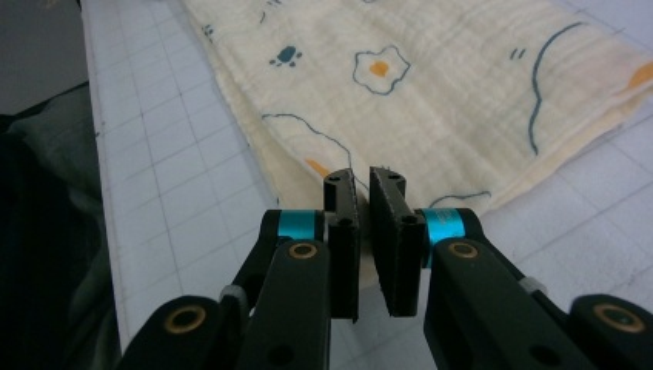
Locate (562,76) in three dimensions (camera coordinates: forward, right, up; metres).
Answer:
(0.138, 0.099, 0.045)

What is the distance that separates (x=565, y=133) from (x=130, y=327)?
0.580 feet

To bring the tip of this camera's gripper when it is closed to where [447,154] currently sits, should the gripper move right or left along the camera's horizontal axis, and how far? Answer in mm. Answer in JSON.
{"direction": "right", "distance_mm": 38}

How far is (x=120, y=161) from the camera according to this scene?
165 millimetres

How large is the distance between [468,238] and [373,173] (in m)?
0.035

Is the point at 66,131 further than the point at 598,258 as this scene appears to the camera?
Yes

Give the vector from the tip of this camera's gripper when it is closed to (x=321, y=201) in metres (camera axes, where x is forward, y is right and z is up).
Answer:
(0.006, -0.011, 0.001)

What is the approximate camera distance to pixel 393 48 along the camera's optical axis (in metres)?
0.165

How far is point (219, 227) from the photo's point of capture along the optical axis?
135 millimetres

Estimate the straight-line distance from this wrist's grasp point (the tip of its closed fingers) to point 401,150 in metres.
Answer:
0.038

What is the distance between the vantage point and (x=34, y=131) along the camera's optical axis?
28.9 centimetres

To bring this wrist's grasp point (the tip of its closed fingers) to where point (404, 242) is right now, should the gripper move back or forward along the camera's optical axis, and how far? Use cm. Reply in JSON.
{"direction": "back", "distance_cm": 3.9}

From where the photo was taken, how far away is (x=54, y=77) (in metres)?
1.369

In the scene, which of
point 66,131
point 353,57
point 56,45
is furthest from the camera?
point 56,45

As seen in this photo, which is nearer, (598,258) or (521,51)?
(598,258)

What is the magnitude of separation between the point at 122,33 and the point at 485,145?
9.42 inches

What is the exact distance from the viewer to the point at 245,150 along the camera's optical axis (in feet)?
0.499

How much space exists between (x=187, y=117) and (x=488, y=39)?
0.499 feet

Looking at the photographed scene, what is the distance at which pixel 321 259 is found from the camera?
64mm

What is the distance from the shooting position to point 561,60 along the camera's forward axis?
0.466 ft

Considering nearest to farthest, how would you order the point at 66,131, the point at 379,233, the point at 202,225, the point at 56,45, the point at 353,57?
the point at 379,233, the point at 202,225, the point at 353,57, the point at 66,131, the point at 56,45

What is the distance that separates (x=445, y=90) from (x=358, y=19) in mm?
70

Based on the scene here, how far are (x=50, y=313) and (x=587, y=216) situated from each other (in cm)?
29.1

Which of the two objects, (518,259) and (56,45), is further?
(56,45)

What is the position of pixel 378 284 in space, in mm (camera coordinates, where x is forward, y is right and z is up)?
(97, 15, -29)

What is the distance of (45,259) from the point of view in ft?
0.737

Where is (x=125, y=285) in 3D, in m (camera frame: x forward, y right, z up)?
(0.130, -0.078, -0.040)
